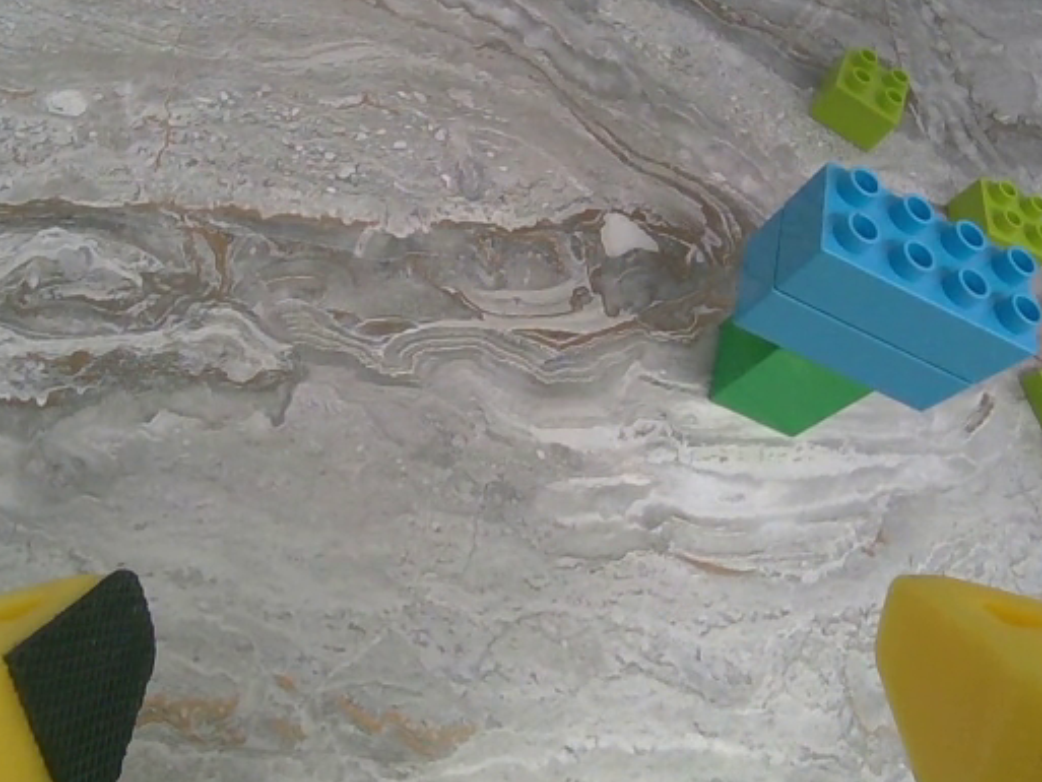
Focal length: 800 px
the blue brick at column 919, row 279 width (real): 1.5in.
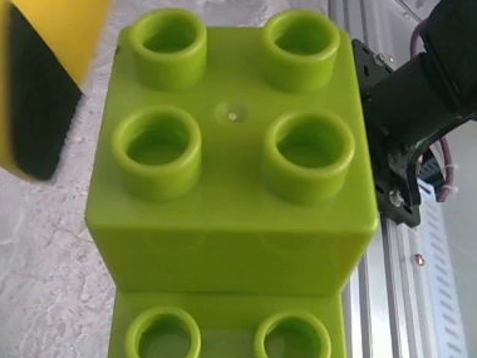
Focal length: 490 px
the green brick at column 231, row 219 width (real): 1.2in.
